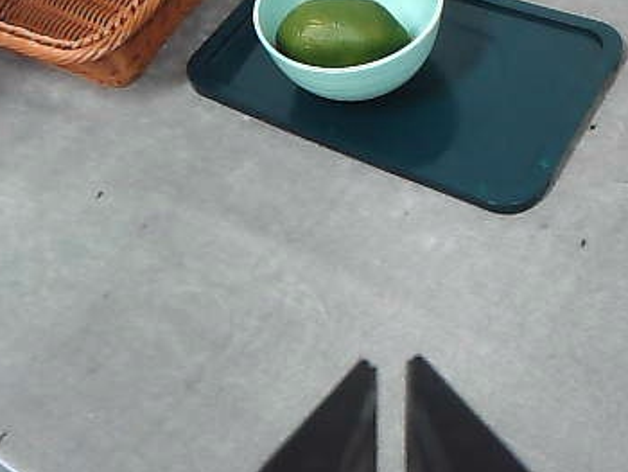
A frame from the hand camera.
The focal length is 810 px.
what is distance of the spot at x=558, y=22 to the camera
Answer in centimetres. Depth: 52.6 centimetres.
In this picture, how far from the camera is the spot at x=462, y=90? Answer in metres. Estimated at 0.515 metres.
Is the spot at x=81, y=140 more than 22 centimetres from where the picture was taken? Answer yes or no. Yes.
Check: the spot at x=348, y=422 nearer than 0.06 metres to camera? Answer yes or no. No.
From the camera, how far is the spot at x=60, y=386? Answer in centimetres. That's 45.9 centimetres.
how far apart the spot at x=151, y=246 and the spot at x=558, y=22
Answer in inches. It comes to 11.9 inches.
